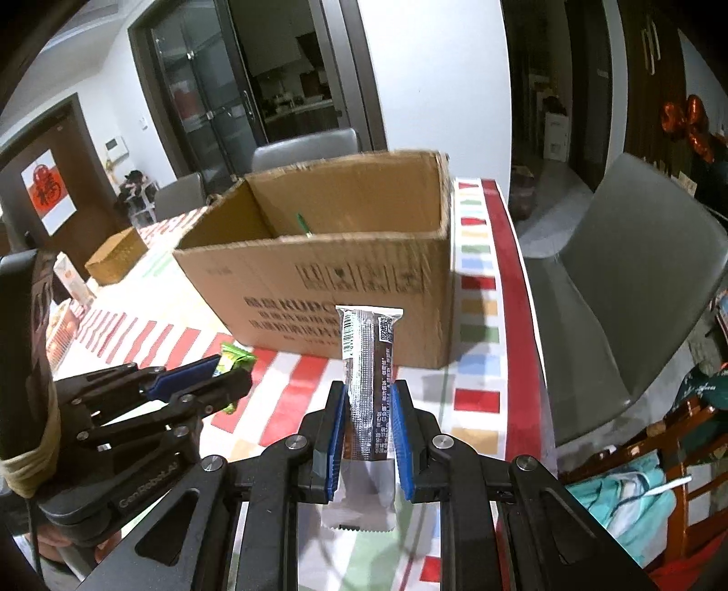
Q1. Tell me the distance between the camera and the silver-brown snack bar near (x=370, y=378). Answer in inches. Round it.
A1. 4 inches from the camera.

Q2. Which of these is closer to the viewer: the surface at (x=442, y=218) or the surface at (x=272, y=419)?
A2. The surface at (x=442, y=218) is closer to the camera.

Q3. I'm wondering how far the surface at (x=471, y=172) is from the silver-brown snack bar near (x=370, y=378). Answer in inches. Round it.
A3. It's about 53 inches.

Q4. The surface at (x=471, y=172) is how far from the camera, in inches? Round it.
A4. Looks like 46 inches.

Q5. In terms of distance from the camera, does the surface at (x=543, y=168) exceed the surface at (x=333, y=88)?
A5. Yep.

Q6. Which one is more distant from the lens: the surface at (x=326, y=208) or the surface at (x=379, y=142)?
A6. The surface at (x=379, y=142), I'd say.

